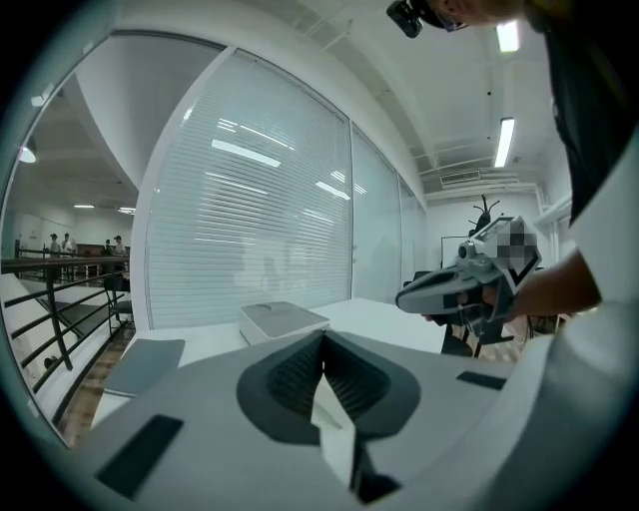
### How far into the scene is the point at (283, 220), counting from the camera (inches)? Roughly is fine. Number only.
27

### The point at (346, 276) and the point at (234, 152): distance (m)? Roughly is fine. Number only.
0.93

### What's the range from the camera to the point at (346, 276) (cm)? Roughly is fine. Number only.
98

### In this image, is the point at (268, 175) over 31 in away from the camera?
no

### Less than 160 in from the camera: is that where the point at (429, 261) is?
yes

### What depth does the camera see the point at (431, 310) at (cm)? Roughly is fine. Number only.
15

